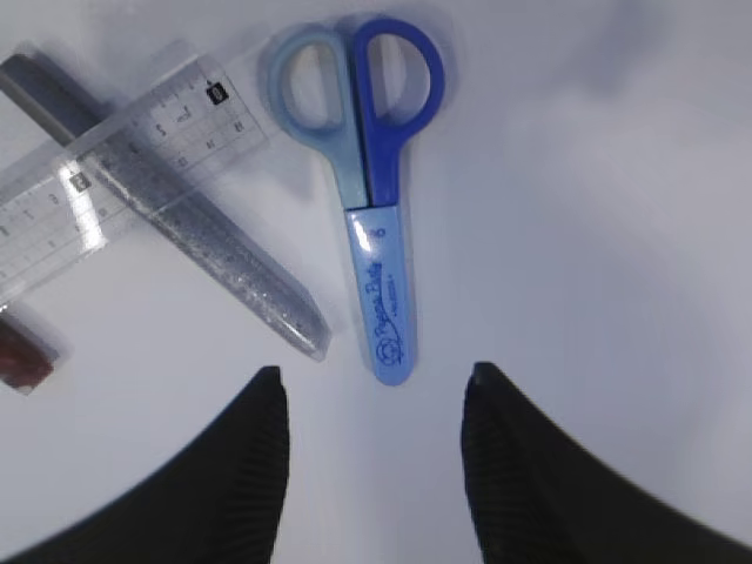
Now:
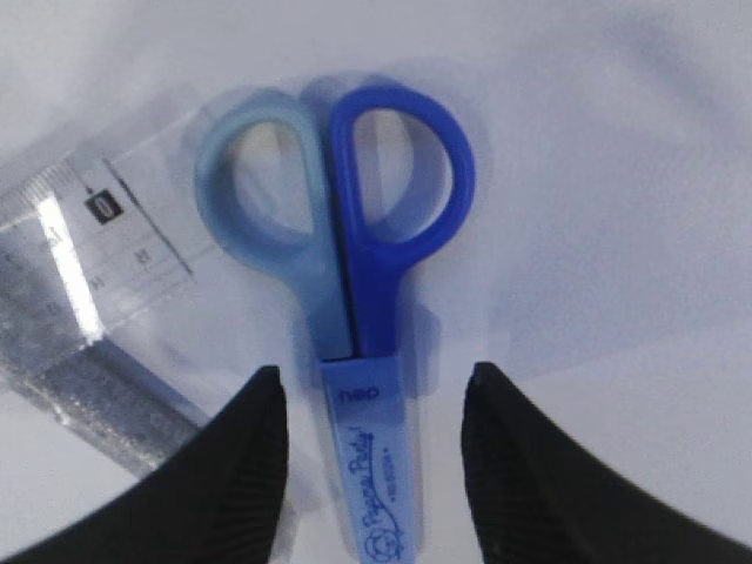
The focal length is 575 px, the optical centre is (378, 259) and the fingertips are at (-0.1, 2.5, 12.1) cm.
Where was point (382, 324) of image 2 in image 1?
[387, 183]
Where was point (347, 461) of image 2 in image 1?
[364, 284]
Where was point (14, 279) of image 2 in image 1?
[160, 141]
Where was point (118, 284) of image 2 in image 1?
[223, 145]
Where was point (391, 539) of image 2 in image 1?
[395, 347]
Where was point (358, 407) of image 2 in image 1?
[372, 243]
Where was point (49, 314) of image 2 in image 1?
[179, 165]
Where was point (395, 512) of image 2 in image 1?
[397, 325]
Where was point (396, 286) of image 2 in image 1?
[397, 156]
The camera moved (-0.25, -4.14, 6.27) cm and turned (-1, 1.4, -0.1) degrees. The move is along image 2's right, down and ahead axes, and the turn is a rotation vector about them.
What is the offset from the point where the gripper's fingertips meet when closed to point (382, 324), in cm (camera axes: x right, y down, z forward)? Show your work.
Same point in image 1: (387, 183)
Lens distortion: small
With the camera's turn undone = (387, 183) rotated by (1, -1.4, 0.1) degrees = (373, 173)
Disparity in y = 173 − 324 = -151 px
Pixels from centre = 173 − 259 = -86 px
Depth = (focal length × move down − pixels from centre × move ahead) / disparity = (575 × (-4.14) − (-86) × 6.27) / (-151) = (-2380.5 − (-539.22)) / (-151) = -1841.28 / (-151) = 12.2 cm
Right of the camera = (x − centre x) × depth / focal length = (382 − 378) × 12.2 / 575 = 0.1 cm
Down from the camera = (y − centre y) × depth / focal length = (324 − 259) × 12.2 / 575 = 1.4 cm
Offset = (right, down, depth) − fingertips = (0.1, 1.4, 12.2) − (-0.1, 2.5, 12.1) = (0.2, -1.1, 0.1) cm
If I closed now, would that point be between the fingertips? maybe
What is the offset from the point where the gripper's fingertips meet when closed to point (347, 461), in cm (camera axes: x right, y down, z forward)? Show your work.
Same point in image 1: (364, 284)
Lens distortion: small
With the camera's turn undone = (364, 284) rotated by (1, -1.4, 0.1) degrees = (350, 274)
Disparity in y = 274 − 461 = -187 px
Pixels from centre = 274 − 259 = 15 px
Depth = (focal length × move down − pixels from centre × move ahead) / disparity = (575 × (-4.14) − 15 × 6.27) / (-187) = (-2380.5 − 94.05) / (-187) = -2474.55 / (-187) = 13.2 cm
Right of the camera = (x − centre x) × depth / focal length = (347 − 378) × 13.2 / 575 = -0.7 cm
Down from the camera = (y − centre y) × depth / focal length = (461 − 259) × 13.2 / 575 = 4.6 cm
Offset = (right, down, depth) − fingertips = (-0.7, 4.6, 13.2) − (-0.1, 2.5, 12.1) = (-0.6, 2.1, 1.1) cm
If I closed now, would that point be between the fingertips? no
